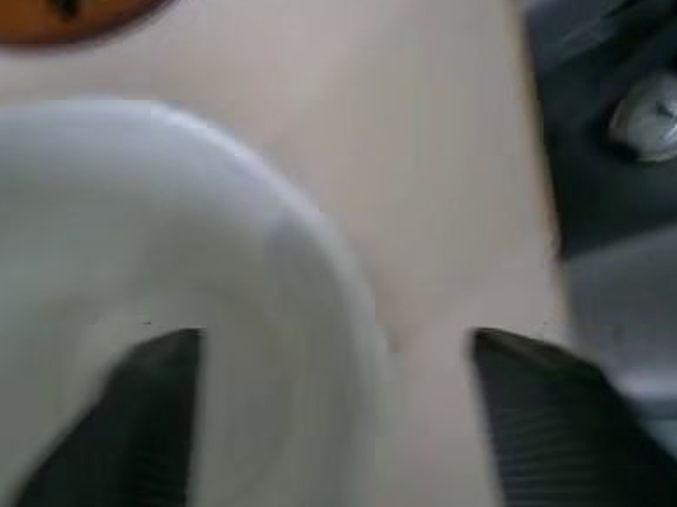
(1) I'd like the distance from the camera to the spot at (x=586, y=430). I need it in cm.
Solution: 7.4 cm.
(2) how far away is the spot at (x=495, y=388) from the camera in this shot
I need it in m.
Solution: 0.098 m.
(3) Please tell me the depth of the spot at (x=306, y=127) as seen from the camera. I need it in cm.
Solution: 18.1 cm.
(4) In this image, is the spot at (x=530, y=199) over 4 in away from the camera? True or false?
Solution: True.
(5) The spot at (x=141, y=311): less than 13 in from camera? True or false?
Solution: True.
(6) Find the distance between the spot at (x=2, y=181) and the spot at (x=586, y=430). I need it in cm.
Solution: 8.7 cm.
